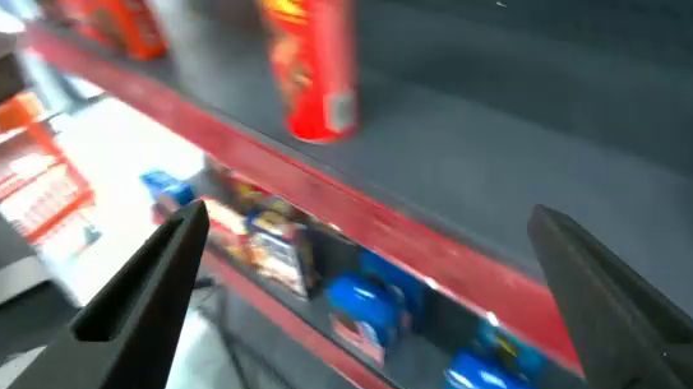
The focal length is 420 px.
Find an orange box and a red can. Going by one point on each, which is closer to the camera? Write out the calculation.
Orange box: at (115, 21), depth ≈ 45.8 cm
Red can: at (308, 23), depth ≈ 28.3 cm
Compare the depths: 28.3 < 45.8
Answer: red can
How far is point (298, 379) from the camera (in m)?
1.080
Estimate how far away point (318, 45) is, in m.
0.296
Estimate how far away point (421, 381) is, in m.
0.605
